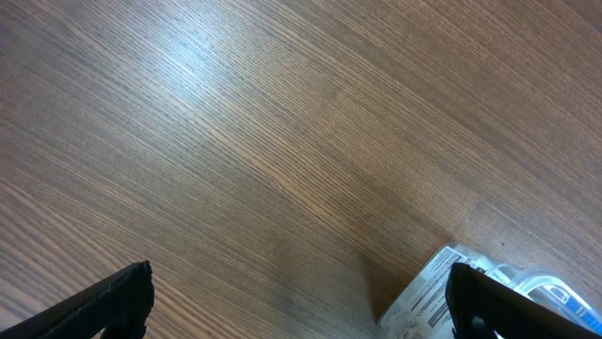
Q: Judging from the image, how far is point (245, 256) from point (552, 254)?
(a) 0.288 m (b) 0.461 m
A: a
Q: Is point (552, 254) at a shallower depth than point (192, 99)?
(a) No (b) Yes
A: a
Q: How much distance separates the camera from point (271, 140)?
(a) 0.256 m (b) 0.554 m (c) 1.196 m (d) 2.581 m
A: a
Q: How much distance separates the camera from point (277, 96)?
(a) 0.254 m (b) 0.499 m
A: a
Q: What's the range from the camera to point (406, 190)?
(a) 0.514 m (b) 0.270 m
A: b
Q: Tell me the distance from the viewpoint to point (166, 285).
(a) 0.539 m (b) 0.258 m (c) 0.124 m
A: b
